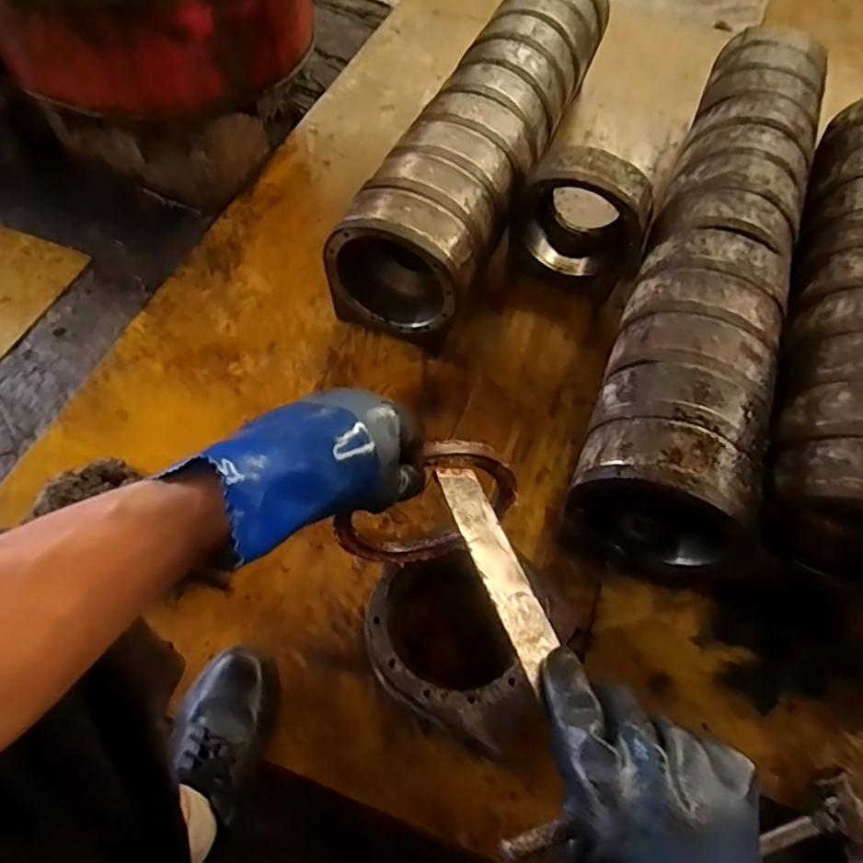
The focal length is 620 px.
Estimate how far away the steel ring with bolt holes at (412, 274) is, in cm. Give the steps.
Opposite edges: (330, 234), (464, 294)
True size ~ 24.2 cm
Size in the image = sqrt((464 - 330)**2 + (294 - 234)**2) = 147 px
Depth = focal length * true size / size in the image = 620 * 24.2 / 147 = 102.1 cm
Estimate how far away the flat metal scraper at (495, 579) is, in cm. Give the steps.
Opposite edges: (436, 469), (539, 690)
True size ~ 16.3 cm
Size in the image = sqrt((539 - 436)**2 + (690 - 469)**2) = 244 px
Depth = focal length * true size / size in the image = 620 * 16.3 / 244 = 41.4 cm
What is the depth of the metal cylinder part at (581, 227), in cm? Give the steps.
Opposite edges: (602, 149), (558, 280)
True size ~ 24.7 cm
Size in the image = sqrt((602 - 558)**2 + (280 - 149)**2) = 138 px
Depth = focal length * true size / size in the image = 620 * 24.7 / 138 = 111.0 cm
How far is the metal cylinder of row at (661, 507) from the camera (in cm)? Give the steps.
Opposite edges: (566, 499), (757, 499)
True size ~ 26.1 cm
Size in the image = 757 - 566 = 191 px
Depth = focal length * true size / size in the image = 620 * 26.1 / 191 = 84.7 cm
